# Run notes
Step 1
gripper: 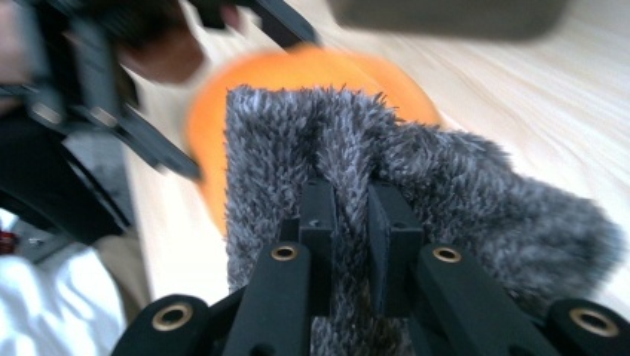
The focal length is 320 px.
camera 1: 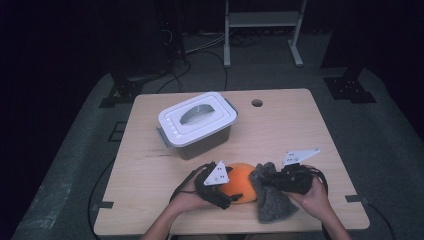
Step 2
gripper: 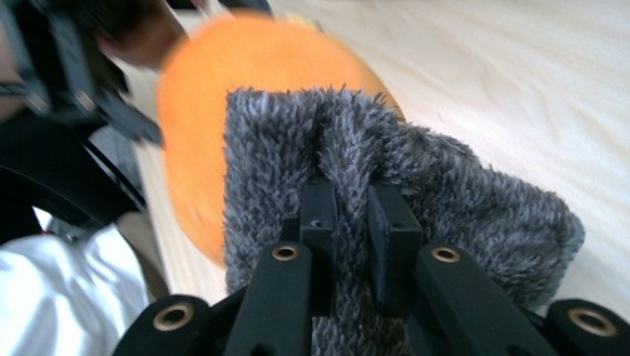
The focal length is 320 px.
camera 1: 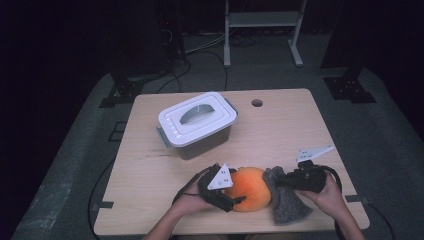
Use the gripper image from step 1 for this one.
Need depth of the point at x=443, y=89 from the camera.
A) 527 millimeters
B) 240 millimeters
B
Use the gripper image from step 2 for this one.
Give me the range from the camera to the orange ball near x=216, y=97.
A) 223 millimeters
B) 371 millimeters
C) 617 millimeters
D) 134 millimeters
D
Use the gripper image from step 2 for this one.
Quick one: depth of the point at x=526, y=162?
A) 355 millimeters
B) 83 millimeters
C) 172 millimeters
C
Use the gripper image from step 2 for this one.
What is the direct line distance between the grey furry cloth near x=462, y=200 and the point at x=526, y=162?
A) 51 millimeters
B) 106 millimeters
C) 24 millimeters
B
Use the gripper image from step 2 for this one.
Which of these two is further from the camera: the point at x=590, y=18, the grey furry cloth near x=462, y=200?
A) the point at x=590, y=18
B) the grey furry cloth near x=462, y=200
A
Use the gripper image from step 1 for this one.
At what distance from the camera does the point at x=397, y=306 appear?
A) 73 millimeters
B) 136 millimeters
A
